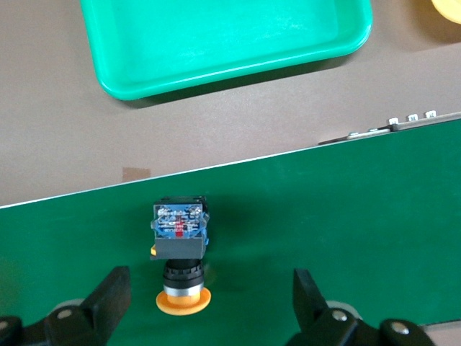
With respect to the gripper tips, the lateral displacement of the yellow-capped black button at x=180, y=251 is 0.02 m to the left.
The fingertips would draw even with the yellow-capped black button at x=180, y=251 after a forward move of 0.01 m.
